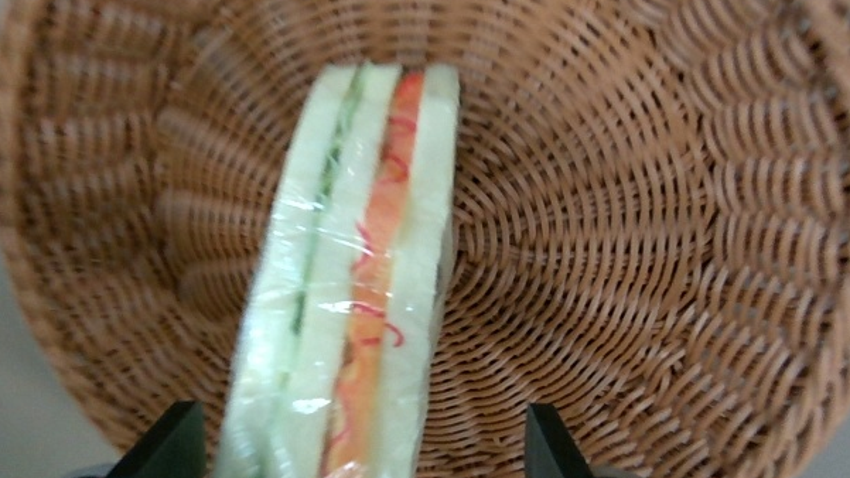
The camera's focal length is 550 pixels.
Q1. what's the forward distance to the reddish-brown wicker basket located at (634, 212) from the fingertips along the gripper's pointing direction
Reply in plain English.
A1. 45 mm along the approach axis.

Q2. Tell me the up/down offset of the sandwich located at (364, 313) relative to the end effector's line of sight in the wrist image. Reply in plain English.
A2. Looks like 34 mm up.

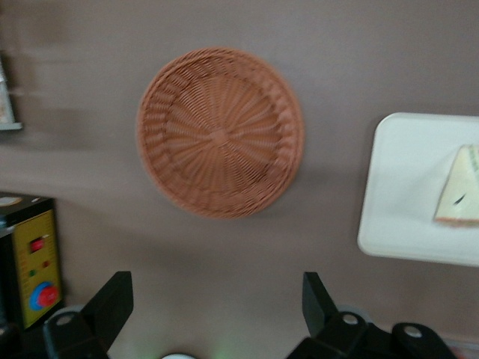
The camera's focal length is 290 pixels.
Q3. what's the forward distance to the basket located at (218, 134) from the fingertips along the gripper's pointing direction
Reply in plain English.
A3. 395 mm along the approach axis.

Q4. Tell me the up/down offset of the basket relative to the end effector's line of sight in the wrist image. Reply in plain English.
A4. Looks like 80 mm up.

